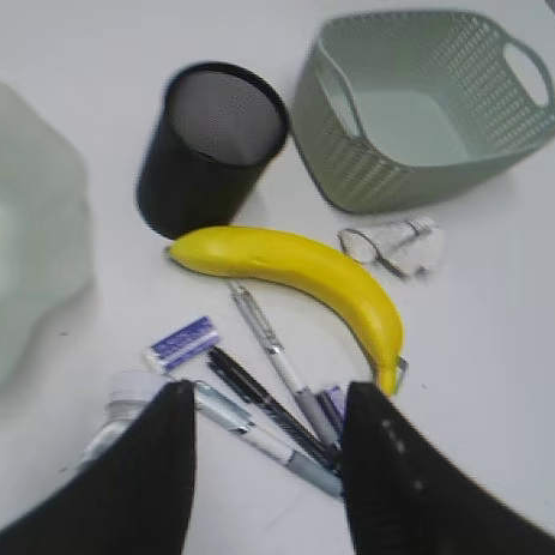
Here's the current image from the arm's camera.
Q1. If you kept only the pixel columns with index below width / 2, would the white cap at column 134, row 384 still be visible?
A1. yes

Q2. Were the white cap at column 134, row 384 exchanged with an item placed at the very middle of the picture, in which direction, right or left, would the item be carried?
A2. left

